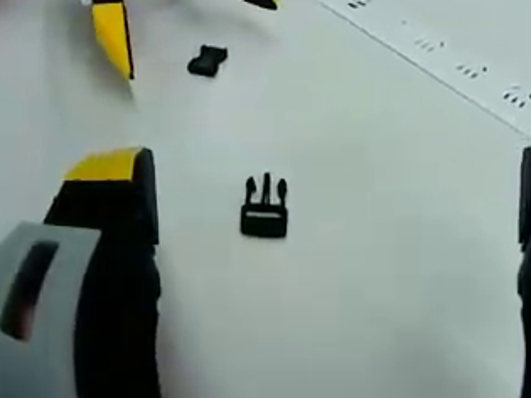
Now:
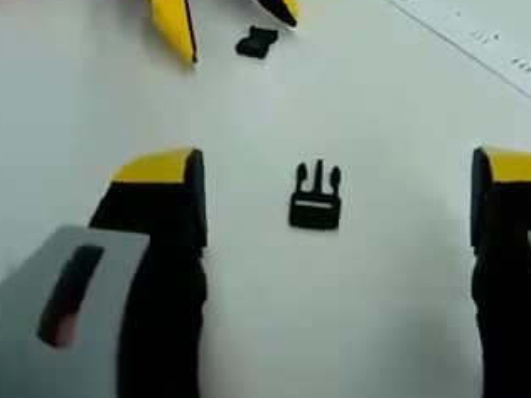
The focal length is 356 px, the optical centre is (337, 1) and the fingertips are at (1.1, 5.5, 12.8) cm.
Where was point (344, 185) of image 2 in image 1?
[291, 196]
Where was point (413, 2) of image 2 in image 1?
[360, 13]
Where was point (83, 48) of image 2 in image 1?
[39, 70]
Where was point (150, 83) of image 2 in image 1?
[103, 104]
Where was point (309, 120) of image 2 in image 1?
[257, 134]
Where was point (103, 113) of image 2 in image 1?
[61, 134]
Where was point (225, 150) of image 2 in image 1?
[179, 165]
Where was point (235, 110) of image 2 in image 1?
[188, 128]
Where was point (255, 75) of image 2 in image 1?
[206, 93]
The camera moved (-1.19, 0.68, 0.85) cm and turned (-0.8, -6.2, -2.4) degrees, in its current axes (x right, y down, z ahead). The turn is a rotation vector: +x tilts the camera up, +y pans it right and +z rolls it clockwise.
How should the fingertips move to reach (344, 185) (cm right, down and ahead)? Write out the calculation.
Same point in image 1: (291, 196)
Lens distortion: too large to triangulate
Depth ≈ 13.8 cm
Right of the camera ≈ 0.3 cm
Down from the camera ≈ 7.9 cm
From the fingertips = (right, down, depth) − fingertips = (0.3, 7.9, 13.8) − (1.1, 5.5, 12.8) = (-0.8, 2.4, 1.0) cm
If I closed now, would that point be between the fingertips? no
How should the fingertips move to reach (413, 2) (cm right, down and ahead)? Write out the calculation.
Same point in image 1: (360, 13)
Lens distortion: too large to triangulate
Depth ≈ 30.7 cm
Right of the camera = (x − centre x) × depth ÷ focal length = (413 − 337) × 30.7 ÷ 356 = 6.6 cm
Down from the camera = (y − centre y) × depth ÷ focal length = (2 − 1) × 30.7 ÷ 356 = 0.1 cm
From the fingertips = (right, down, depth) − fingertips = (6.6, 0.1, 30.7) − (1.1, 5.5, 12.8) = (5.5, -5.4, 17.9) cm
If I closed now, would that point be between the fingertips? no
